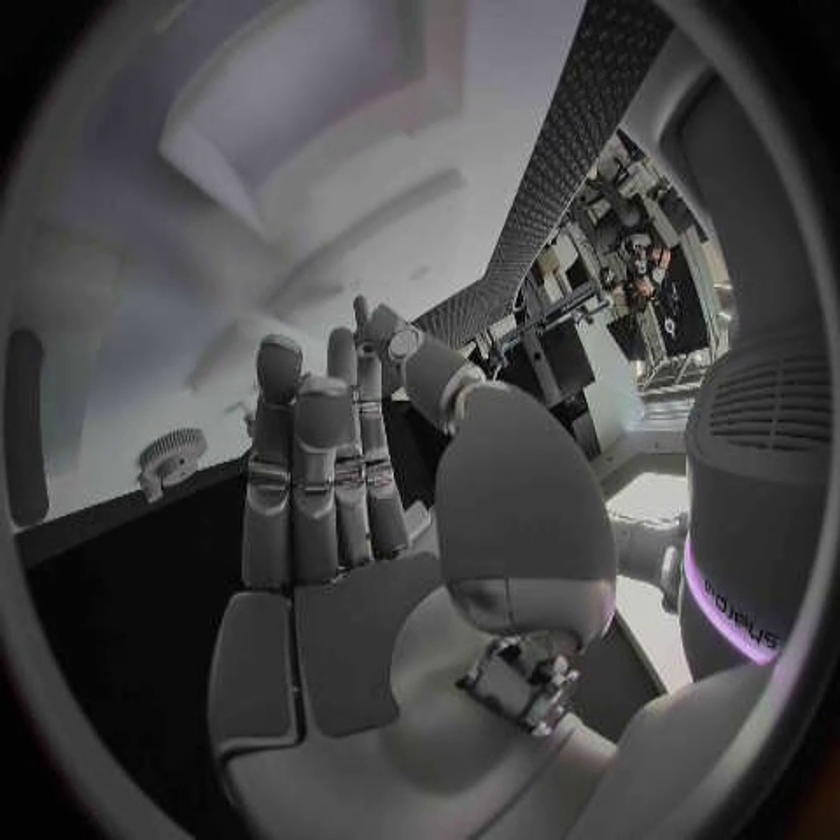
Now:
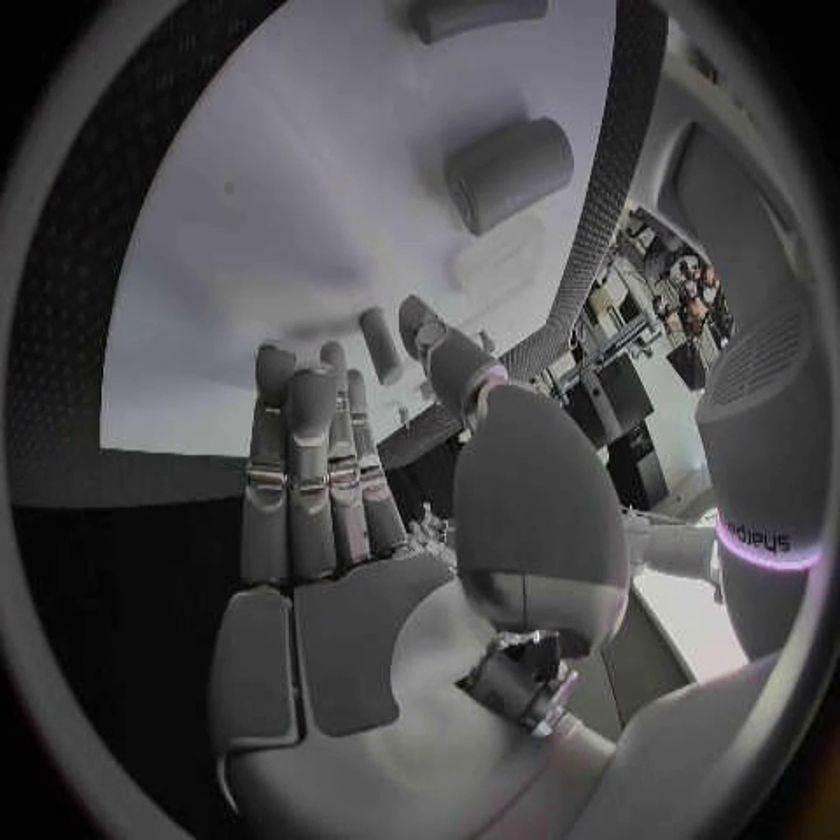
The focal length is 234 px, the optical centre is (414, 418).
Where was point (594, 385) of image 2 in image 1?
[535, 349]
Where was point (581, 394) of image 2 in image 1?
[522, 357]
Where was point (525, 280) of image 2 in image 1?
[439, 178]
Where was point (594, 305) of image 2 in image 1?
[540, 265]
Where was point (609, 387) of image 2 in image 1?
[551, 353]
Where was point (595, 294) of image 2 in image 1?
[543, 255]
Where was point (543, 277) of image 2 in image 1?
[480, 185]
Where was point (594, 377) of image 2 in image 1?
[535, 340]
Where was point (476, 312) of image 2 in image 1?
[325, 244]
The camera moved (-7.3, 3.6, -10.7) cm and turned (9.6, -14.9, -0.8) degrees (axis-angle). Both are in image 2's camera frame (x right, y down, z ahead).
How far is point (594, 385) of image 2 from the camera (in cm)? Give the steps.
In image 1: (535, 349)
Lens distortion: too large to triangulate
Estimated depth: about 102.7 cm
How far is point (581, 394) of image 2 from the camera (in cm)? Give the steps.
In image 1: (522, 357)
Lens distortion: too large to triangulate
Estimated depth: about 110.5 cm
